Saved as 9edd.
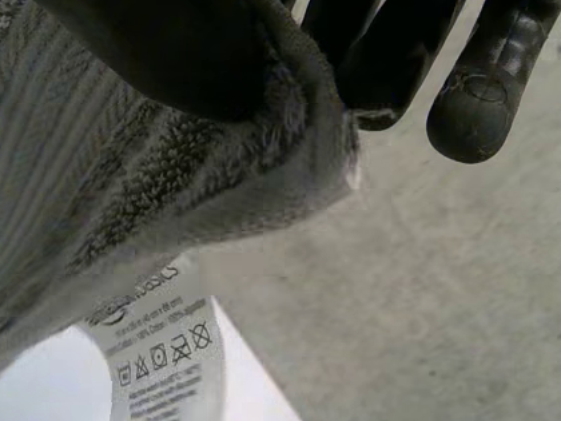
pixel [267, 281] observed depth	80 cm
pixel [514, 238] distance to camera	70 cm
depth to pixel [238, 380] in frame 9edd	75 cm
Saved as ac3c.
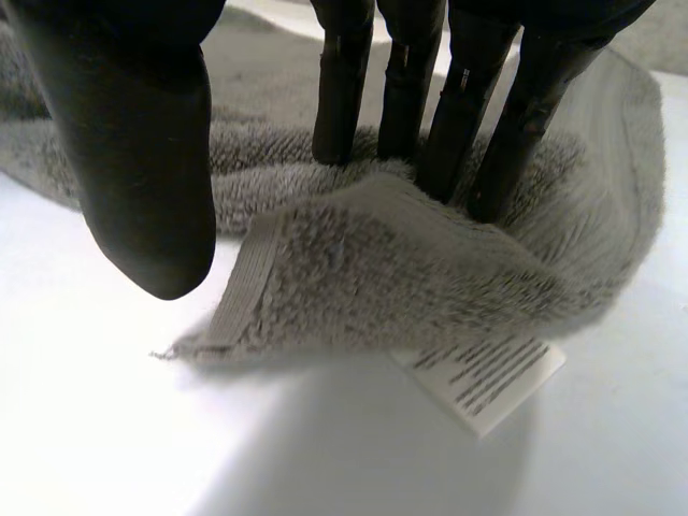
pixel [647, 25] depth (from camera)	54 cm
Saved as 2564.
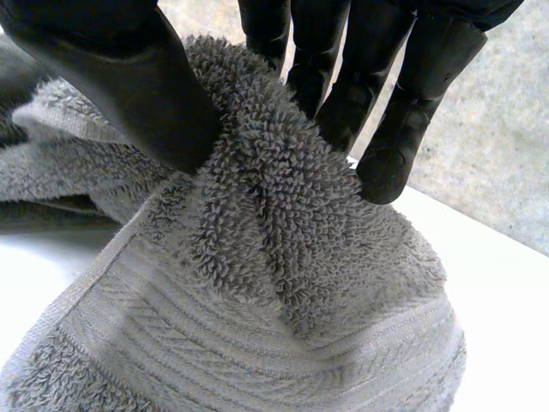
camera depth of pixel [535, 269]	50 cm
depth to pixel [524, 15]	52 cm
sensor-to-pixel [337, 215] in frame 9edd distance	75 cm
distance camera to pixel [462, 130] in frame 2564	59 cm
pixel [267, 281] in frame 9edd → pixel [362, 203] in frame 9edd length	19 cm
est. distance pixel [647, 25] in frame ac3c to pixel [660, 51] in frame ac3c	4 cm
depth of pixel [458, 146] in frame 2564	60 cm
